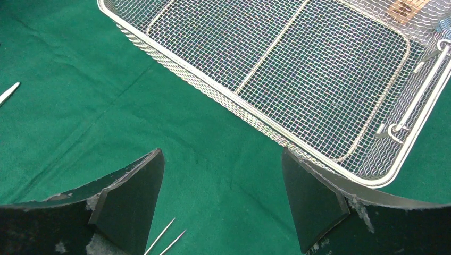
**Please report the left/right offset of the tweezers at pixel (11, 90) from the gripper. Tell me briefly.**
Probably 0.273 m left.

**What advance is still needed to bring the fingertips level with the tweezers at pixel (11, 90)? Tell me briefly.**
About 0.142 m along the axis.

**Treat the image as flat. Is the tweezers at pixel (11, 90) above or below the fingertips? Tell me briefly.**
The tweezers at pixel (11, 90) appears above the fingertips in the image.

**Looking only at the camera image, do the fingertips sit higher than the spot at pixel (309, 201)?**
Yes.

